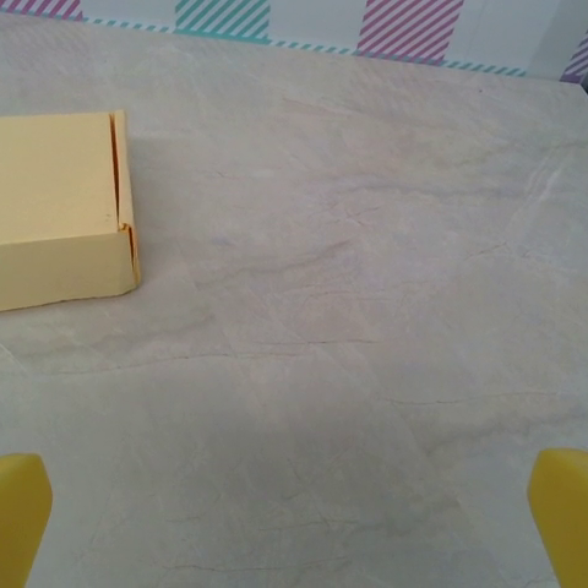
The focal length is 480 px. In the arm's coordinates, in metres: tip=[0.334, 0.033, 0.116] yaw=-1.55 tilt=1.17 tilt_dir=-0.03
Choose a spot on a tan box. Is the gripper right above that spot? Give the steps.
Tan box: at (15, 214)
Going straight down, the gripper lands at: (252, 581)
Offset right in the picture ~ -0.113 m
Offset up in the picture ~ 0.131 m
Picture right, in the arm's axes = (cos(yaw), sin(yaw)) = (cos(-1.55), sin(-1.55)) = (0.021, -1.000)
Picture up, in the arm's axes = (-sin(yaw), cos(yaw)) = (1.000, 0.021)
Move = offset right * picture right + offset up * picture up = -0.113 * (0.021, -1.000) + 0.131 * (1.000, 0.021) = (0.129, 0.116) m
Goal = tip + move = (0.334, 0.033) + (0.129, 0.116) = (0.463, 0.149) m
Distance to move = sqrt(0.129**2 + 0.116**2) = 0.173 m
Lined up (within 0.02 m)? 0.173 >= 0.02, so no
